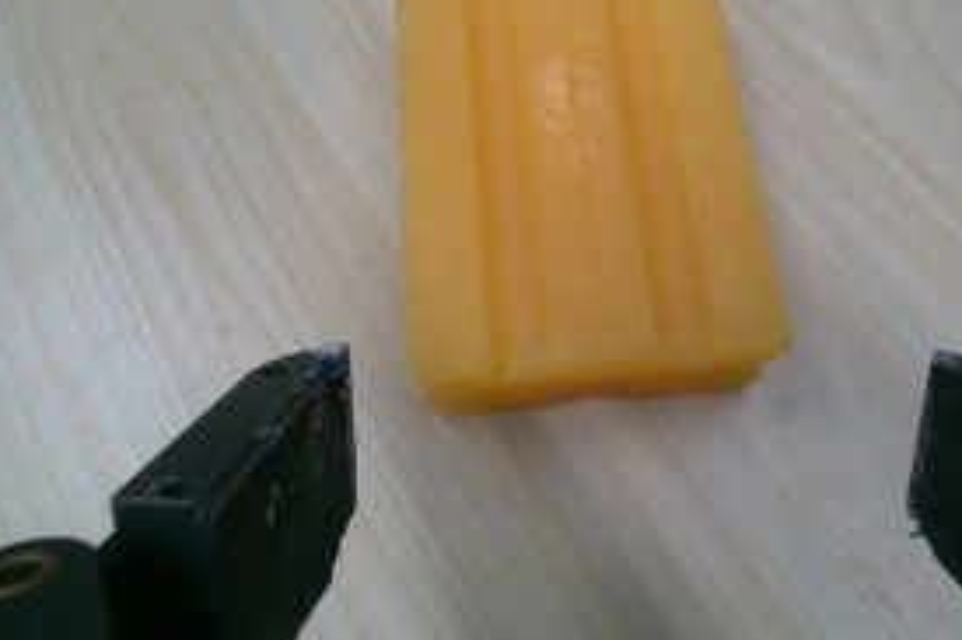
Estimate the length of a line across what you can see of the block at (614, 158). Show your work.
True size ~ 7.0 cm
Opposite edges: (403, 173), (748, 150)
Size in the image = sqrt((748 - 403)**2 + (173 - 150)**2) = 346 px
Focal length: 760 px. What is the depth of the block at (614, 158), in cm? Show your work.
Distance = focal length * true size / size in the image = 760 * 7.0 / 346 = 15.4 cm
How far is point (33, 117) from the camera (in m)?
0.186
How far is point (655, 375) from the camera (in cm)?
14.4
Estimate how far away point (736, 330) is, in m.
0.143
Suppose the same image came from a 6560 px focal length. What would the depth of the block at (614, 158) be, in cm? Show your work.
Distance = focal length * true size / size in the image = 6560 * 7.0 / 346 = 132.7 cm
